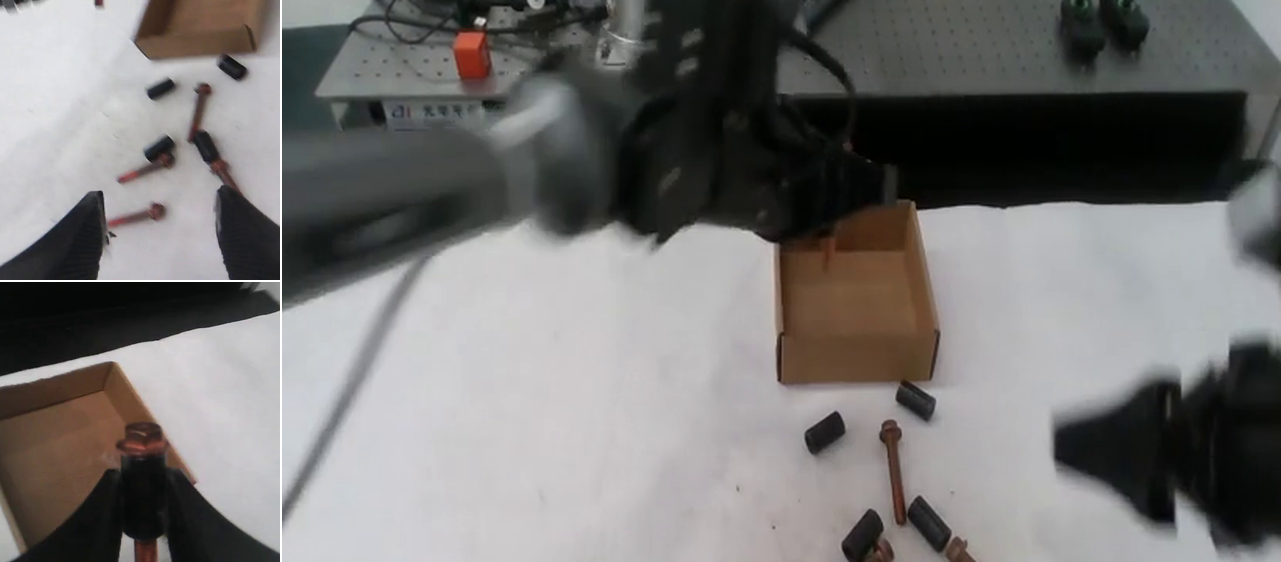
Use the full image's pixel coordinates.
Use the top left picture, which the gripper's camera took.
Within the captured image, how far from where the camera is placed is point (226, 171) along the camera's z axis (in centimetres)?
33.1

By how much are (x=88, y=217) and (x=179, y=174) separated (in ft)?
0.927

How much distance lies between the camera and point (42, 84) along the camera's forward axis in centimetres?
66.1

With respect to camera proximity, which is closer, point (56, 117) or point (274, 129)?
point (274, 129)

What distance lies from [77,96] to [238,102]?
0.320m

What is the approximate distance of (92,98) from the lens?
0.542 meters

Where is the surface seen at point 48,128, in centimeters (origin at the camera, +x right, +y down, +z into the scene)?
(-17.6, -2.3, 56.4)

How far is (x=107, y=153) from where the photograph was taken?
1.480 ft

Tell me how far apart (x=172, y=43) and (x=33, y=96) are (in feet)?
1.203

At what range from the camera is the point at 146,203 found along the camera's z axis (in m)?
0.377

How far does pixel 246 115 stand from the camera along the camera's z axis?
0.364 metres

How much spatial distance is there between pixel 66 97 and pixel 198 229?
1.259ft

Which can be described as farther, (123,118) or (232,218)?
(123,118)

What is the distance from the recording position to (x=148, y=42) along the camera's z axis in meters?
0.452

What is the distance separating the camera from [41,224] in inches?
17.85

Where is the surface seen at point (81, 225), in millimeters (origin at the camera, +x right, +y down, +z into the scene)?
(-18, 26, 91)

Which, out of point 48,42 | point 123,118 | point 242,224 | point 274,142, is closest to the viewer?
point 242,224
